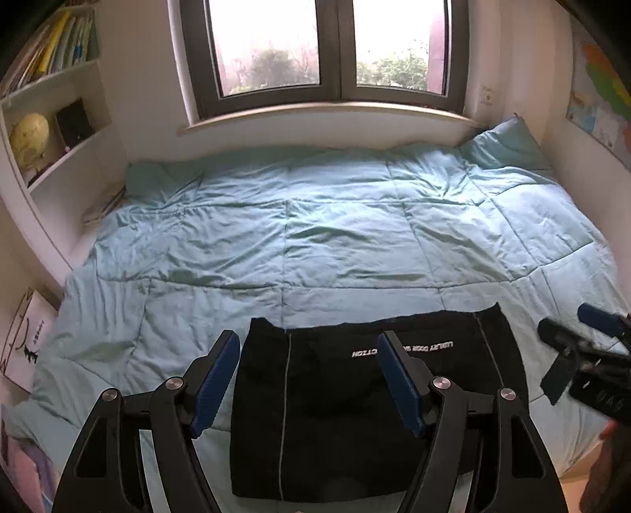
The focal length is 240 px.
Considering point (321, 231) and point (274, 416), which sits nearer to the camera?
point (274, 416)

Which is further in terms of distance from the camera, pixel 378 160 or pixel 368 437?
pixel 378 160

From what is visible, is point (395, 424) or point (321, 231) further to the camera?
point (321, 231)

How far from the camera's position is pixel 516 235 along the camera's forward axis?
0.530 metres

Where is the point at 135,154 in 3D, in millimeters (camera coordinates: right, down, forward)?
(-775, -502, 770)

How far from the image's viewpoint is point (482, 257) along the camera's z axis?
1.773 feet

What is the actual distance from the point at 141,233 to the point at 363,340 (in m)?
0.759

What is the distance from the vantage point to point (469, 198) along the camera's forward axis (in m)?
0.698

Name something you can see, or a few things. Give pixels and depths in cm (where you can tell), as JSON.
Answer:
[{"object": "black garment", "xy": [347, 414], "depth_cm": 30.2}, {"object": "window", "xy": [327, 51]}, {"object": "pillow", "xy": [504, 145], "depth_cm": 62.8}, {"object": "light blue quilt", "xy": [335, 236], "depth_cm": 61.2}]

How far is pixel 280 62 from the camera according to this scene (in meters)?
0.697

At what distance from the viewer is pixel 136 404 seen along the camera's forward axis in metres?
0.061

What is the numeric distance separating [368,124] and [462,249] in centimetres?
58.3

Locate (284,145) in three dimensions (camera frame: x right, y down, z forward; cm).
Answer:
(-11.0, -48.2, 86.1)

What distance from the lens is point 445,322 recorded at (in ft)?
1.169

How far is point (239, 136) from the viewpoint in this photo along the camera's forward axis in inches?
32.05

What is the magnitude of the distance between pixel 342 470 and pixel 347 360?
0.563 ft

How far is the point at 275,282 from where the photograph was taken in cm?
52.9

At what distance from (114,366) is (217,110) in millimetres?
972
